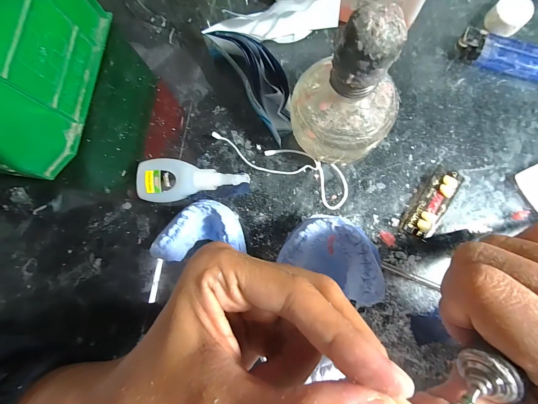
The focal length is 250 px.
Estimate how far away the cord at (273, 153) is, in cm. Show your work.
Edges: (212, 131), (344, 202)
Actual size ≈ 12.8 cm
Apparent size = √((344 - 212)² + (202 - 131)²) = 150 px
Distance = focal length × actual size / apparent size = 250 × 12.8 / 150 = 21.3 cm
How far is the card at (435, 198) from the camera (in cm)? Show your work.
Edges: (450, 171), (412, 236)
Actual size ≈ 5.9 cm
Apparent size = √((450 - 412)² + (236 - 171)²) = 75 px
Distance = focal length × actual size / apparent size = 250 × 5.9 / 75 = 19.7 cm
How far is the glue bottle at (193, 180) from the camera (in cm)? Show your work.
Edges: (135, 180), (250, 180)
Actual size ≈ 9.4 cm
Apparent size = 250 - 135 = 115 px
Distance = focal length × actual size / apparent size = 250 × 9.4 / 115 = 20.4 cm
